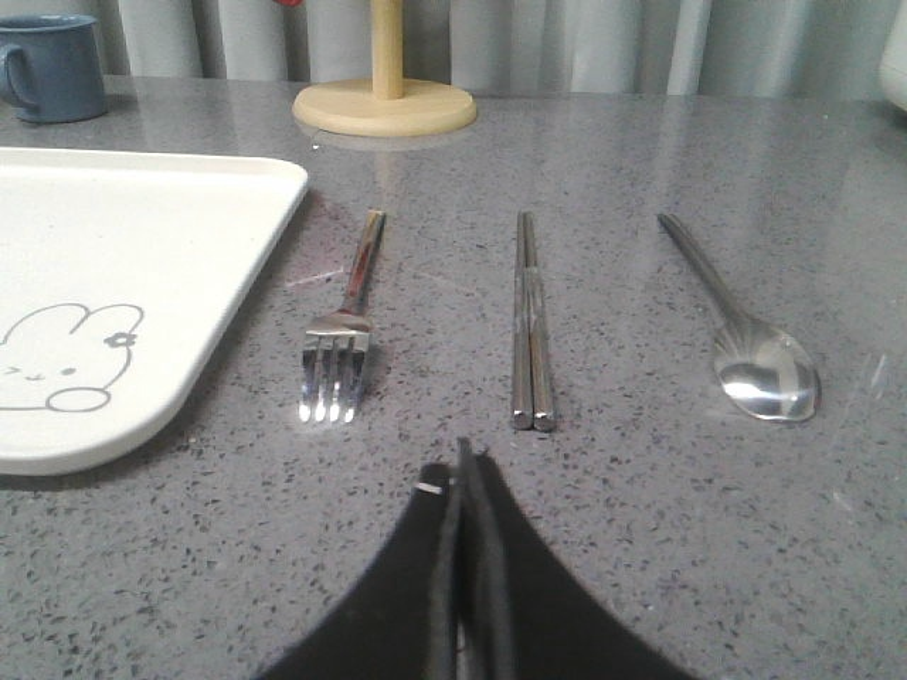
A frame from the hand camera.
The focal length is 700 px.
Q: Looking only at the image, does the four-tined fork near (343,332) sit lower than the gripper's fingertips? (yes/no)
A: No.
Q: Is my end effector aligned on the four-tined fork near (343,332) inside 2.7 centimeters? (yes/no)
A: No.
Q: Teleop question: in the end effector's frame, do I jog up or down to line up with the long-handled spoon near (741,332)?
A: Down.
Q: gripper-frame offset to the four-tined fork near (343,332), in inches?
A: 1.7 inches to the left, 0.8 inches down and 5.4 inches forward.
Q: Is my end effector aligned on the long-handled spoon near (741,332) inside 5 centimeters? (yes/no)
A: No.
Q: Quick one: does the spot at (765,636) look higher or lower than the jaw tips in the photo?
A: Lower.
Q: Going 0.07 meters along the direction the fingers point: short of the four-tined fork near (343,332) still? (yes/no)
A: Yes.
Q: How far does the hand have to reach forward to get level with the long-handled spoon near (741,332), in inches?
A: 6.9 inches.
